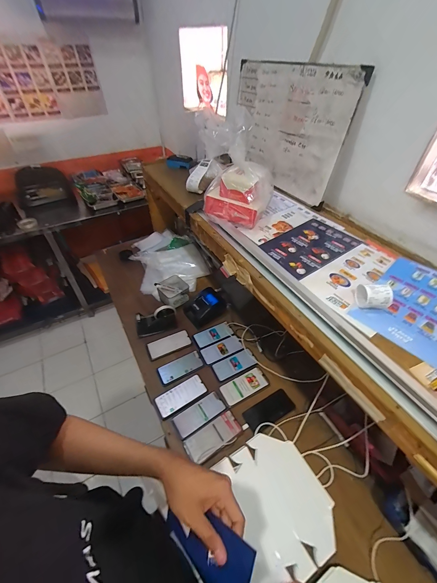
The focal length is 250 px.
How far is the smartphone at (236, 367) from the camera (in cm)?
91.3
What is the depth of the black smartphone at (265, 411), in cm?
79.9
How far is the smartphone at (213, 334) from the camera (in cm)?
100.2
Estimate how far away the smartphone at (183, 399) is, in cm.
82.9
